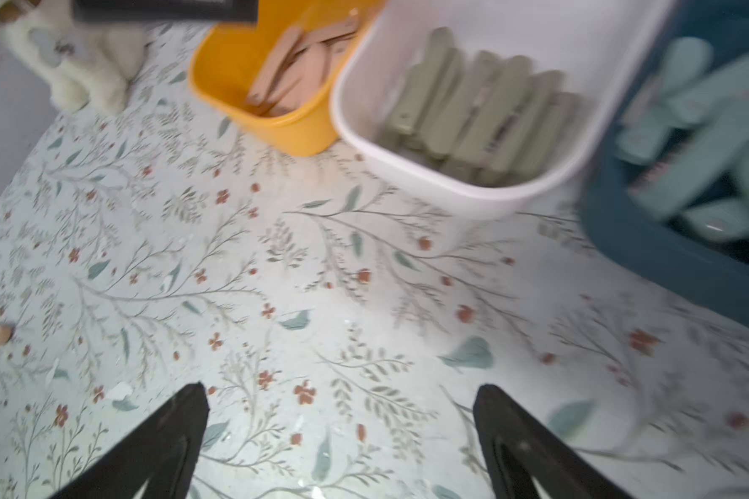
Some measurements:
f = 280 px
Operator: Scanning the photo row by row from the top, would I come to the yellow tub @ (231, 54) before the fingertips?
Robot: Yes.
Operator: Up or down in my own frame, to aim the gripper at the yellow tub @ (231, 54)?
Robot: It's up in the gripper's frame.
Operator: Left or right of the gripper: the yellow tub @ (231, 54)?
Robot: Looks like left.
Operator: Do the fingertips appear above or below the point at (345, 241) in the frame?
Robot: In the frame, the fingertips are below the point at (345, 241).
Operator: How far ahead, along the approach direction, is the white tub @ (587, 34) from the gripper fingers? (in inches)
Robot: 8.6 inches forward.
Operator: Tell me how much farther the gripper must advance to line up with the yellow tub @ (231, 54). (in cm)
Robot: 28.9 centimetres in the pointing direction.
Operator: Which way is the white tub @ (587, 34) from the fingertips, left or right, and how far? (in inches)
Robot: Close to 8.0 inches right.
